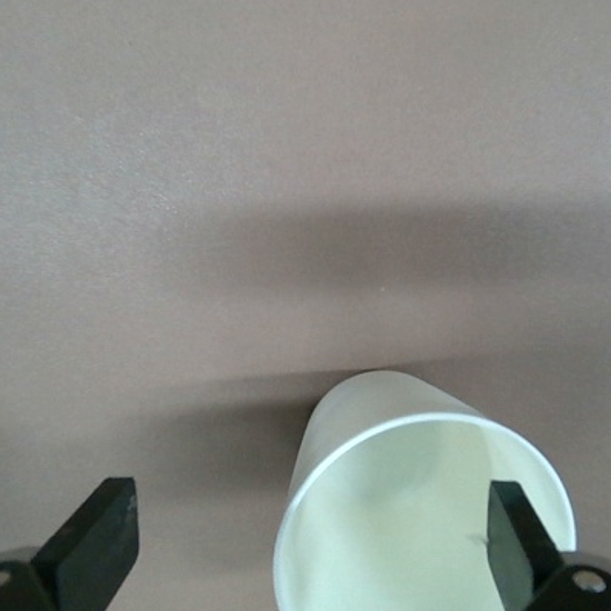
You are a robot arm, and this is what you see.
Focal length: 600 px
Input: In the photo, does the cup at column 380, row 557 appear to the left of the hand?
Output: No.
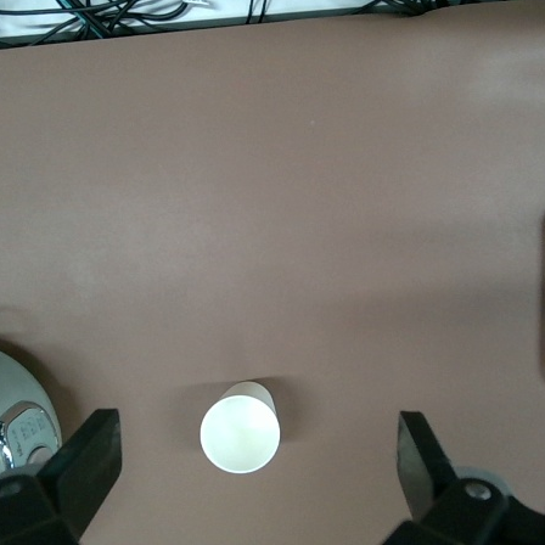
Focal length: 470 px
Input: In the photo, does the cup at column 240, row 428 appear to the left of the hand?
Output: Yes.
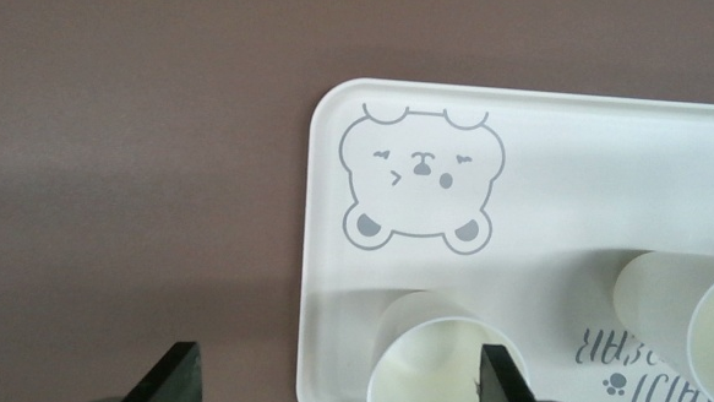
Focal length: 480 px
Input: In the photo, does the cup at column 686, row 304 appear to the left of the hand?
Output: No.
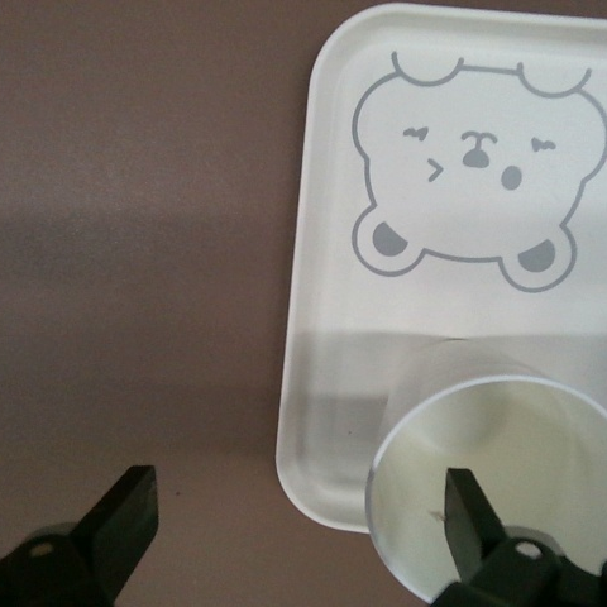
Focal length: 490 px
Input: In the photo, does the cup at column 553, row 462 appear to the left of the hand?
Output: No.
